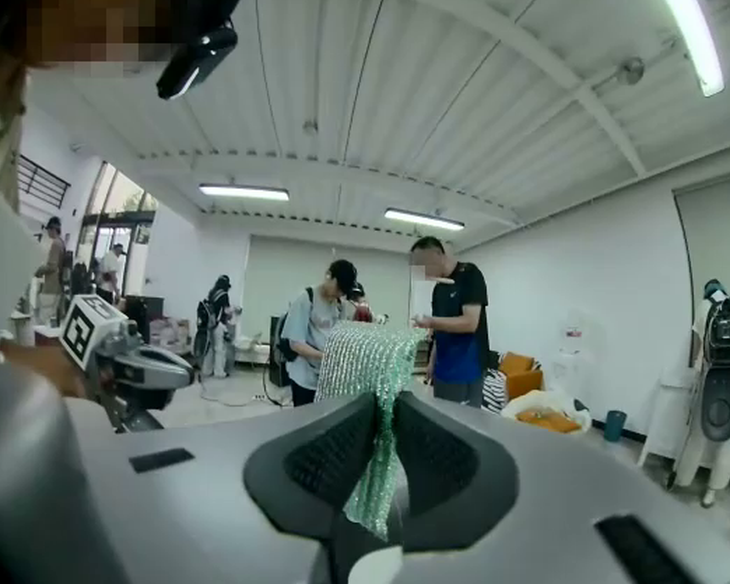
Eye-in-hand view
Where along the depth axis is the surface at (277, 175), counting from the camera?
~7.4 feet
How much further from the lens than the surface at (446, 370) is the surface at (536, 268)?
~4.7 feet
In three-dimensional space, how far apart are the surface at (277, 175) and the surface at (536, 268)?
~12.3 feet
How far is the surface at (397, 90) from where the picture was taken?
~4.1 feet
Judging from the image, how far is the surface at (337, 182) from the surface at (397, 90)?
~4.3 feet
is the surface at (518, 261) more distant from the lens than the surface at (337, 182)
yes
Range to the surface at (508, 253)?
~10.2 feet
